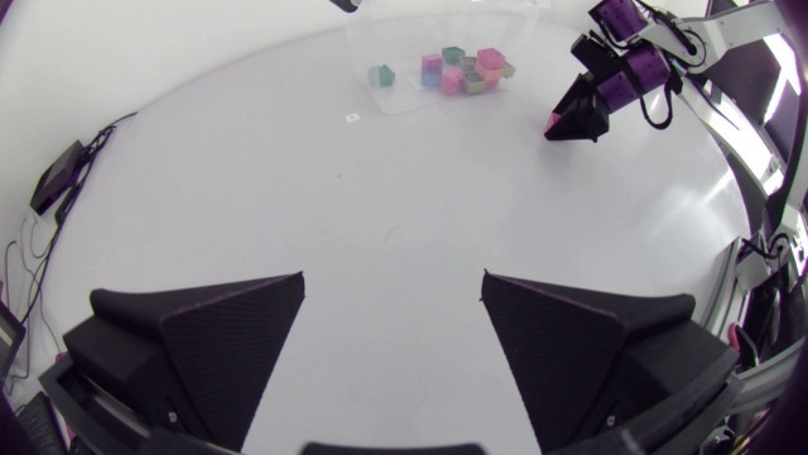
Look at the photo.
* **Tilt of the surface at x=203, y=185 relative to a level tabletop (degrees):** 0°
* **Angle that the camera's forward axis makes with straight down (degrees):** 31°
